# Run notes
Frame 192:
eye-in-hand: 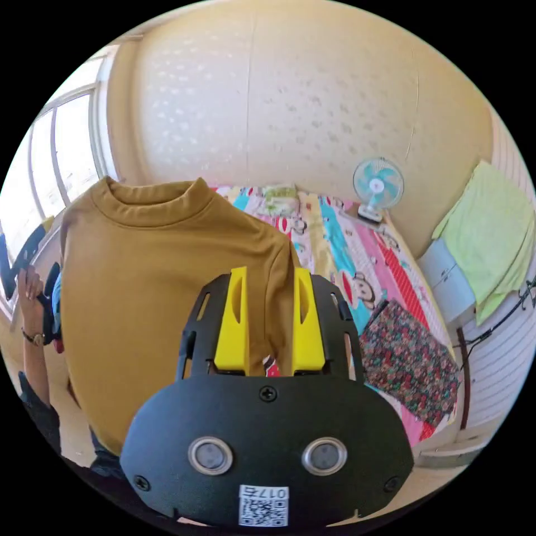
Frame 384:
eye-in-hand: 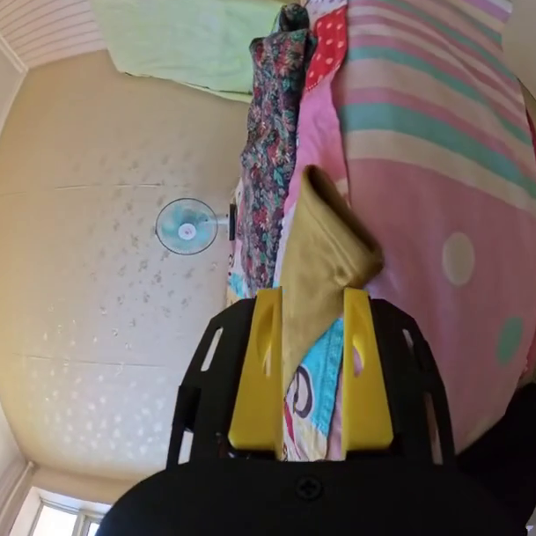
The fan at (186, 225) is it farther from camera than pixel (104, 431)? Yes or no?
no

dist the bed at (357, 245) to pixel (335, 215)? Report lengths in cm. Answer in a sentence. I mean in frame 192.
Pixel (335, 215) lies at a distance from the bed at (357, 245) of about 37.2 centimeters.

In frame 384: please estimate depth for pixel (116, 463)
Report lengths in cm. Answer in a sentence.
Pixel (116, 463) sits 181.1 centimeters from the camera.

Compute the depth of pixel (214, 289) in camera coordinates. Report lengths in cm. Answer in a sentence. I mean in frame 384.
Looking through the camera, pixel (214, 289) is about 189.9 centimeters away.

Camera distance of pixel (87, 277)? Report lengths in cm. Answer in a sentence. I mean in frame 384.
Measured from the camera, pixel (87, 277) is 168.5 centimeters away.

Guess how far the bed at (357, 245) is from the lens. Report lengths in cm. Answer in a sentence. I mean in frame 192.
The range from the camera to the bed at (357, 245) is 86.2 centimeters.

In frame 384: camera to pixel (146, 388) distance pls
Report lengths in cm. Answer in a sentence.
Relative to the camera, pixel (146, 388) sits at a depth of 183.8 centimeters.

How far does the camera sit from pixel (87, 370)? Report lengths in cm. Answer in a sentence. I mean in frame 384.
The depth at pixel (87, 370) is 171.9 centimeters.

